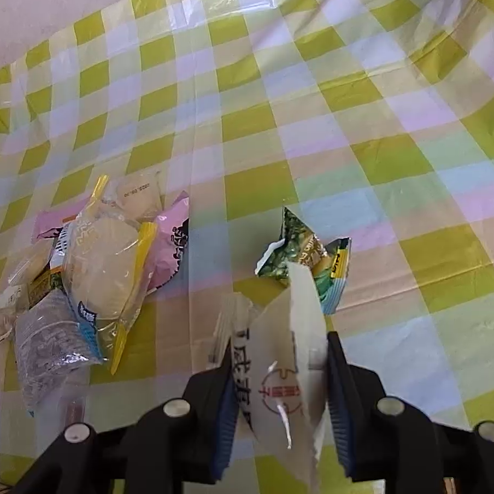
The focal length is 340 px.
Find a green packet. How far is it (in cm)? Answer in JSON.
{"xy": [300, 246], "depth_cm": 18.3}
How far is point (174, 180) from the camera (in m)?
0.300
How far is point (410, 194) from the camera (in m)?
0.238
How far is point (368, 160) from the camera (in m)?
0.266
